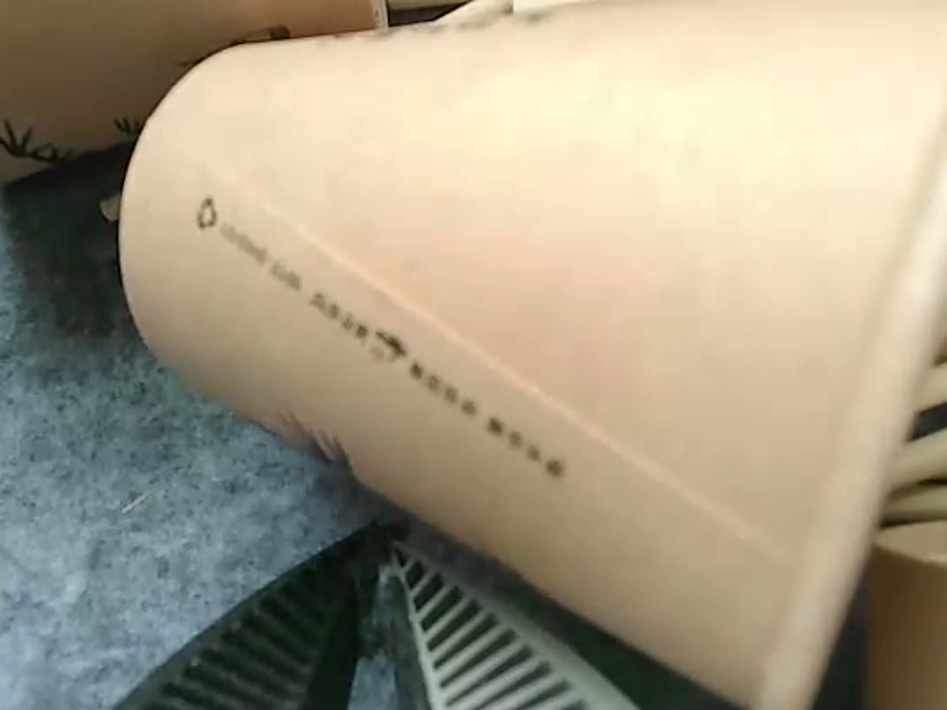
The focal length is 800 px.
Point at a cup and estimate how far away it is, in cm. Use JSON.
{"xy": [547, 300], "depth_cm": 7.2}
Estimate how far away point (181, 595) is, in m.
0.148
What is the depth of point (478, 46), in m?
0.082
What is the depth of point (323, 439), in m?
0.096
